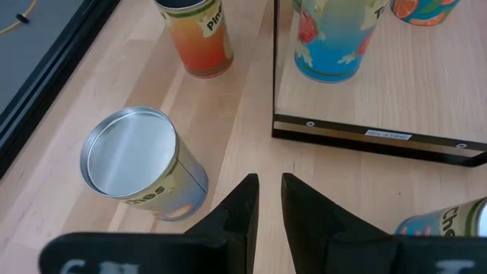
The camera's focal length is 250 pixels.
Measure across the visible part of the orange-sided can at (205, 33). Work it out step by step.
Real size ≈ 6.0 cm
Opposite edges: (173, 40), (226, 29)
Apparent size = √((226 − 173)² + (40 − 29)²) = 54 px
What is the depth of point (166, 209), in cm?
20.0
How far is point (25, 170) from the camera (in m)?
0.273
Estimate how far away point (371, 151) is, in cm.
25.5
